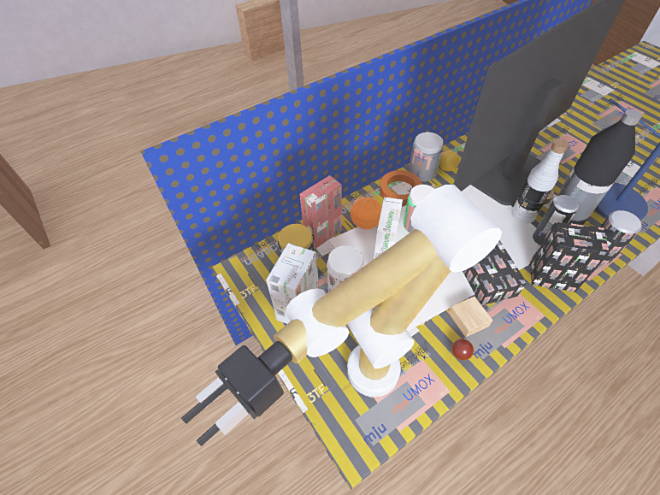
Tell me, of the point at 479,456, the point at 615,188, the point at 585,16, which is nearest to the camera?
the point at 585,16

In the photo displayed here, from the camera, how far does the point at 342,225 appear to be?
106.6cm

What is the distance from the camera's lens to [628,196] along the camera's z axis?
1.089 m

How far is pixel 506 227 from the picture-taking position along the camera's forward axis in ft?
3.444

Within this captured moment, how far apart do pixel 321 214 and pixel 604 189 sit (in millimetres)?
633

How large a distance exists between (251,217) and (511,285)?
826 millimetres

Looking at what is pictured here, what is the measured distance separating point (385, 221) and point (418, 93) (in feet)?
2.599

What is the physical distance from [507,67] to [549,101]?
0.261 m

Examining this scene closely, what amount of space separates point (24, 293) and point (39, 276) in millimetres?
107

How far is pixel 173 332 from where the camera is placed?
191.5 cm

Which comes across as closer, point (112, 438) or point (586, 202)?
point (586, 202)

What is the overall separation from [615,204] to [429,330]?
62.7 cm

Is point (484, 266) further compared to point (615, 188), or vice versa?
point (615, 188)

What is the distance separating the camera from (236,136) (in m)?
1.114

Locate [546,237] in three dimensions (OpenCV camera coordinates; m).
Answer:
(0.471, -0.022, 0.901)

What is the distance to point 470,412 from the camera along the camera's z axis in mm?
1677

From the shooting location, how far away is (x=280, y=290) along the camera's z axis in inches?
30.93

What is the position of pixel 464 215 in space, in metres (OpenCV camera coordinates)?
(0.164, -0.039, 0.505)

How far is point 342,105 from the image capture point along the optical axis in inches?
49.87

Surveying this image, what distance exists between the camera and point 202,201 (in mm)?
1194

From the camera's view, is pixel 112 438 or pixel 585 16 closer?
pixel 585 16

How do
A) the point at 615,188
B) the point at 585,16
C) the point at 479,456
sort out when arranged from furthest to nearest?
the point at 479,456 > the point at 615,188 > the point at 585,16

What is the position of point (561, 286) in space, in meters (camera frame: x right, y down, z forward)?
(0.519, 0.088, 0.929)
